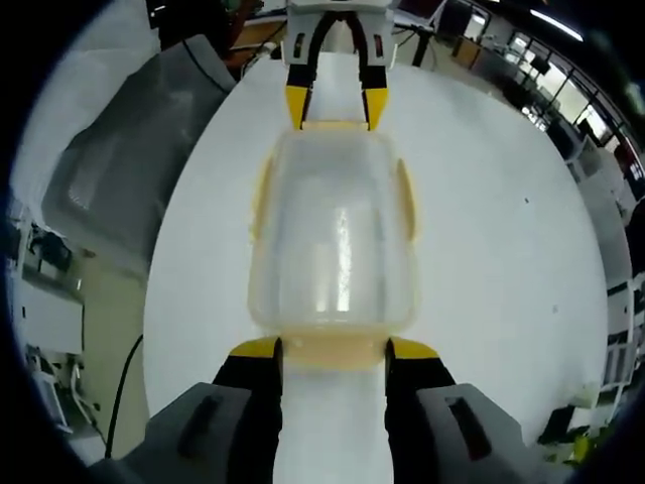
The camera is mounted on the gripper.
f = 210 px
From the lens, the surface at (218, 368) is about 16.1 centimeters away.
Taking depth into account, the surface at (448, 132) and the surface at (248, 146) are 34.0 centimeters apart.
The surface at (237, 225) has a depth from the camera of 21.6 centimeters.
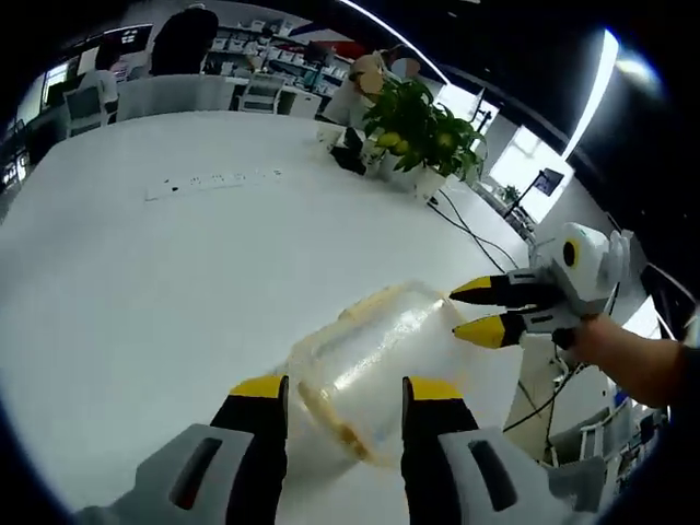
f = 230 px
From the lens, the surface at (222, 231) is about 26.3 centimeters away.
Taking depth into account, the surface at (185, 301) and the surface at (222, 231) are 11.2 centimeters apart.
The surface at (407, 221) has a depth from the camera of 50.6 centimeters.
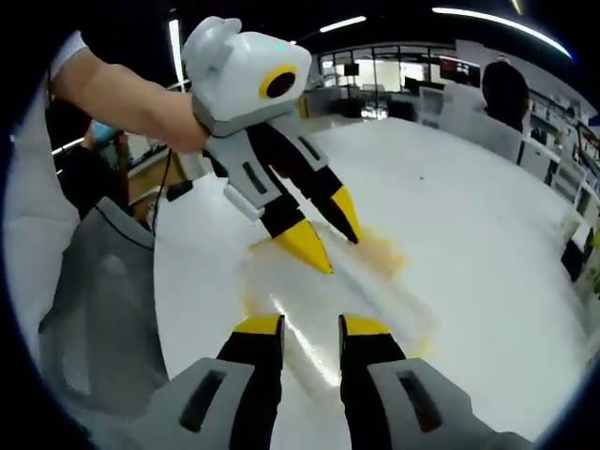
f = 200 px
From the lens, the surface at (344, 327) is about 9.4 centimeters away.
Taking depth into account, the surface at (238, 262) and the surface at (359, 60) are 582.0 centimeters apart.
The surface at (149, 297) has a depth from the camera of 28.0 centimeters.
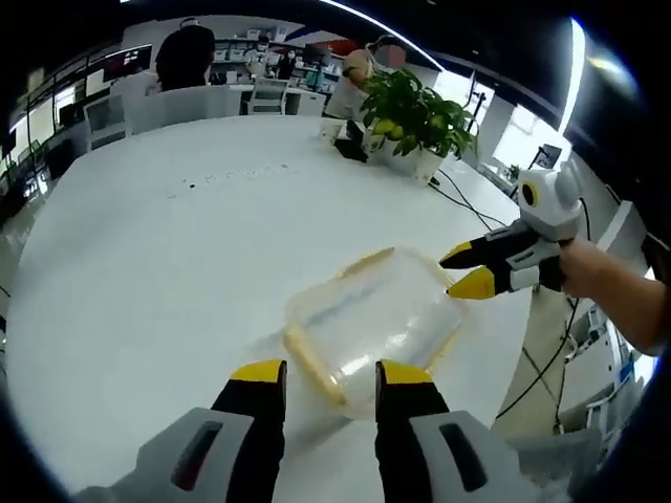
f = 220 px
From the lens, the surface at (149, 191) is about 29.7 centimeters away.
Taking depth into account, the surface at (375, 131) and the surface at (202, 203) are 44.2 centimeters apart.
The surface at (496, 220) has a depth from the camera of 66.7 centimeters.
